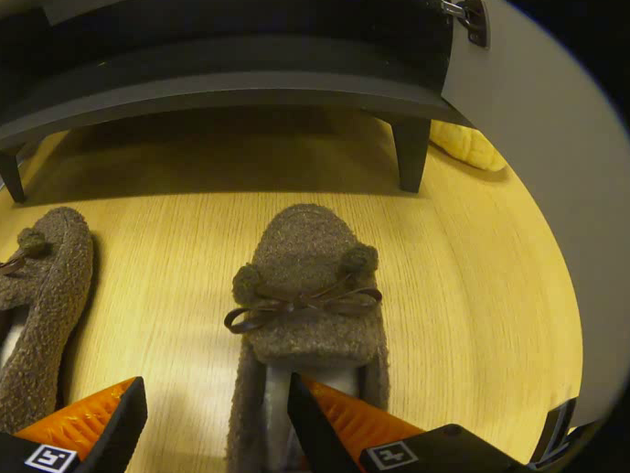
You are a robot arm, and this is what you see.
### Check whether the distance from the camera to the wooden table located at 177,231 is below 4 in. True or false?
False

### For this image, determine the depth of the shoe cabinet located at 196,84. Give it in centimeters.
17.3 cm

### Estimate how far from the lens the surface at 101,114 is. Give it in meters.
0.154 m

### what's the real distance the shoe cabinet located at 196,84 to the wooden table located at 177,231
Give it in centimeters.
14.5 cm

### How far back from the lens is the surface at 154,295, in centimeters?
19.6 cm

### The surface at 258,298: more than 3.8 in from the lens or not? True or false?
True

